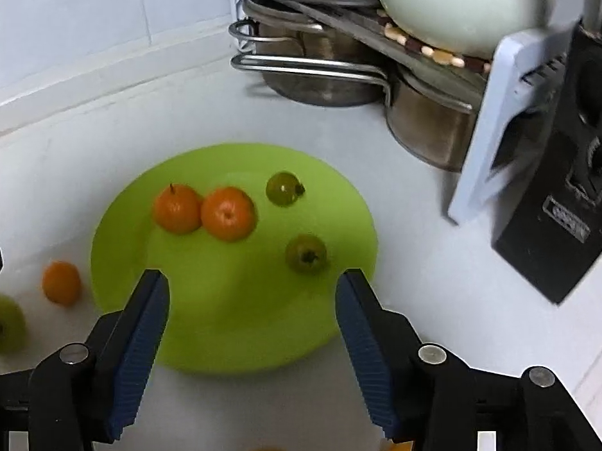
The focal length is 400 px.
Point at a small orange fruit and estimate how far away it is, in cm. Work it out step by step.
Pixel: (226, 212)
Edges: (201, 221), (254, 207)
Size in pixels = √((254 - 201)² + (221 - 207)²) = 55 px
Actual size ≈ 4.2 cm
Depth = focal length × actual size / size in pixels = 400 × 4.2 / 55 = 30.5 cm
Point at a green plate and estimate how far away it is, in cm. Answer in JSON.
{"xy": [244, 313], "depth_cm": 26.1}
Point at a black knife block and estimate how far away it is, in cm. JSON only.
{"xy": [568, 191], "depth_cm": 21.0}
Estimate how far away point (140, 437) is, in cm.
20.0
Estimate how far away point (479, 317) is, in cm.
24.2
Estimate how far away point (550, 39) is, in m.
0.209
